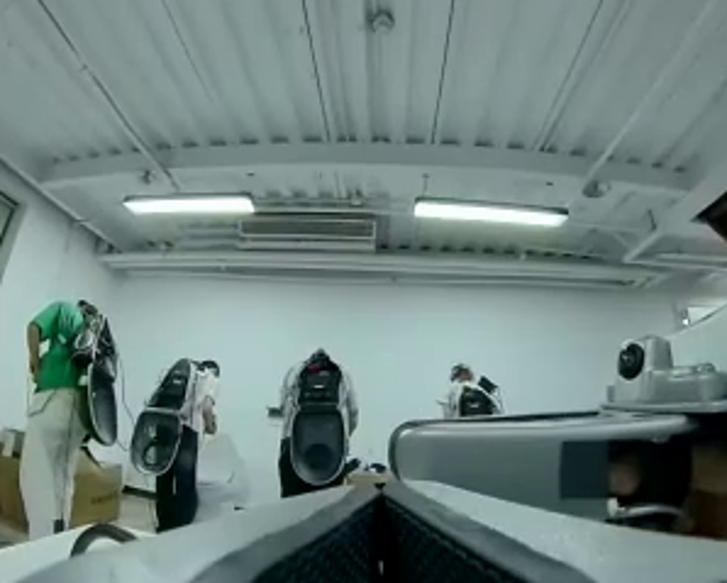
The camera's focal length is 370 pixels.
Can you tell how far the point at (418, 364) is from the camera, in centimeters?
365.5 cm
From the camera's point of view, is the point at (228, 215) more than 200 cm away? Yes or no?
yes
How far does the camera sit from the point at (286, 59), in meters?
1.947 m
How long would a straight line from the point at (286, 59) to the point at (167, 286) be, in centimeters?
307.9 cm
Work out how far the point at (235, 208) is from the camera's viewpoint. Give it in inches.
112.3 in
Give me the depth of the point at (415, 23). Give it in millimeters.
1695 mm
